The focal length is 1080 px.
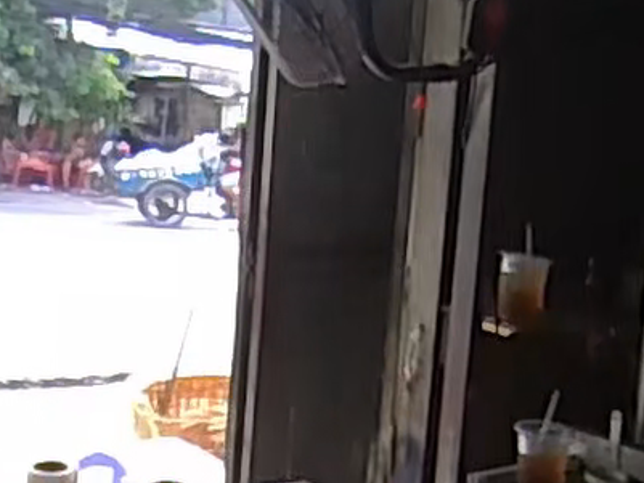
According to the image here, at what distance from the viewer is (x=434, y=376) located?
2.758 metres

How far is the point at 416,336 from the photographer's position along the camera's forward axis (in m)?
2.794

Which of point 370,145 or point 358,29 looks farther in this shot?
point 370,145

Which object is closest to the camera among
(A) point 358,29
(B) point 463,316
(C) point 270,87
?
(A) point 358,29

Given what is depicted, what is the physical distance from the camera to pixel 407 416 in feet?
9.292

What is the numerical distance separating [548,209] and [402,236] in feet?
1.258

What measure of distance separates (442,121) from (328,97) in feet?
1.186

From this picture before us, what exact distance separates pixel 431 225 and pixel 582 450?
26.52 inches

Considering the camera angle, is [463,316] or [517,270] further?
[517,270]

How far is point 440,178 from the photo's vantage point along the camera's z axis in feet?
8.883

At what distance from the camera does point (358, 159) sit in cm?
289.6

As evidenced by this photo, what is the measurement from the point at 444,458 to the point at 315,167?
959mm

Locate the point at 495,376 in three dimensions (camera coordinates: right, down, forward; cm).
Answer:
(39.1, 30.4, 243.3)

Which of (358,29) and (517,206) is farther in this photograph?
(517,206)

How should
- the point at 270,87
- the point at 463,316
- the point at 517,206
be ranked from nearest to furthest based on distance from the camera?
the point at 463,316 → the point at 517,206 → the point at 270,87

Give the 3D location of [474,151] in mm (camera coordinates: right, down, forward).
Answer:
(323, -190, 2289)

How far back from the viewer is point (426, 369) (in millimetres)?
2778

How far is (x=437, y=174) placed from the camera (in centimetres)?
271.3

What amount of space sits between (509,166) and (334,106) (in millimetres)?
515

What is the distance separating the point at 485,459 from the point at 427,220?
0.664m

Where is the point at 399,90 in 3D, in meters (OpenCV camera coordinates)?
(0.200, -0.392, 2.813)

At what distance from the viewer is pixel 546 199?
8.919 ft

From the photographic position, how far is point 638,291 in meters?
2.699
